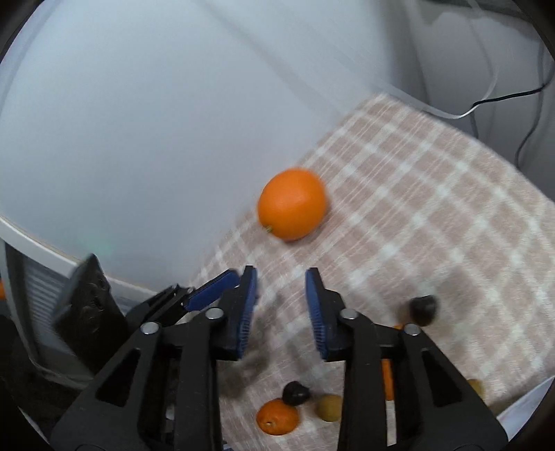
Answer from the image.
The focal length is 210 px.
Prompt: How wide does the hand have to open to take the large orange at column 291, row 202 (mm)? Tell me briefly.
Response: Maybe 68 millimetres.

Prompt: What distance is the large orange at column 291, row 202 from the camera at (mm)? Tell me briefly.
Response: About 184 millimetres from the camera.

